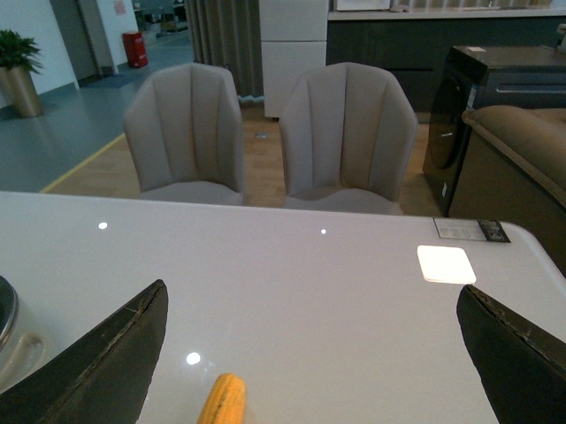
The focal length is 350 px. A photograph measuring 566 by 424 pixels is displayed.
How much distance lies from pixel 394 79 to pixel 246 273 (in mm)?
840

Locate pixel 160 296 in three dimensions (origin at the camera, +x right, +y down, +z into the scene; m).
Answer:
(-0.033, 0.022, 0.095)

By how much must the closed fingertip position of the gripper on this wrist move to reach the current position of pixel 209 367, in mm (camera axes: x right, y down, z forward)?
(-107, 181, 368)

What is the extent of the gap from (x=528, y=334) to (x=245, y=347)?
1.524 ft

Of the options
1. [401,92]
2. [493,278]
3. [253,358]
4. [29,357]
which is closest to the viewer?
[29,357]

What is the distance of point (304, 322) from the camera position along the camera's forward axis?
0.541m

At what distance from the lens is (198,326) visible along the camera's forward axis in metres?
0.533

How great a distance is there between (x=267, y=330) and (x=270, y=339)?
17 mm

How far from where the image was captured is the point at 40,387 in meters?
0.062

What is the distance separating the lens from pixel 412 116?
3.629 feet

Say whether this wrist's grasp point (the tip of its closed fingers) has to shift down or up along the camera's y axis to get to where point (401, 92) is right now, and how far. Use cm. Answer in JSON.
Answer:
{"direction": "up", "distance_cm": 41.7}

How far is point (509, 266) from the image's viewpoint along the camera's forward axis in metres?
0.650

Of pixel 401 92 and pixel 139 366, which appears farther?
pixel 401 92

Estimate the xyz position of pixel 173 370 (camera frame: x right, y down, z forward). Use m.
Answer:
(-0.145, 0.205, 0.464)

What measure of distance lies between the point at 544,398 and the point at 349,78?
1.198 m

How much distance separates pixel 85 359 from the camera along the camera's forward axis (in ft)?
0.226

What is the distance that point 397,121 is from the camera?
44.04 inches

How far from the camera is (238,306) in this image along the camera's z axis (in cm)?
56.8

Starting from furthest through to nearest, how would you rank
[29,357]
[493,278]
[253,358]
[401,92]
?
[401,92] > [493,278] > [253,358] > [29,357]

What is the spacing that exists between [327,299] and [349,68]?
853 mm

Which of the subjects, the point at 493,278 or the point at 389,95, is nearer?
the point at 493,278

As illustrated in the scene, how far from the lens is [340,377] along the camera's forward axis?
0.460 m

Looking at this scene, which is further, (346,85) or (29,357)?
(346,85)

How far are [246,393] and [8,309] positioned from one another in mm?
284

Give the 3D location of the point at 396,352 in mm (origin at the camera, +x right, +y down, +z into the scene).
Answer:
(160, 192, 495)

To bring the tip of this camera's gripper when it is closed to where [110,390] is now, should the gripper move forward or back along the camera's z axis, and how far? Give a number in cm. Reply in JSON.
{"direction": "back", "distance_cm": 2.8}

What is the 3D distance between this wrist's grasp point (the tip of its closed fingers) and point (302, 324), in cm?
46.0
